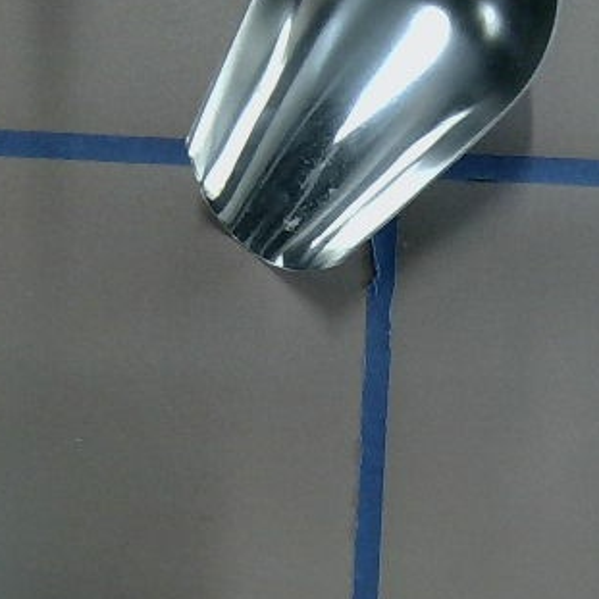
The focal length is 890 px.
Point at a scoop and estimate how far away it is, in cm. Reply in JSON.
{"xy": [359, 81], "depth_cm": 32.1}
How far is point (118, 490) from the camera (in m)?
0.347
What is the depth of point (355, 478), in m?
0.349
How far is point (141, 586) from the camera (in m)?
0.349
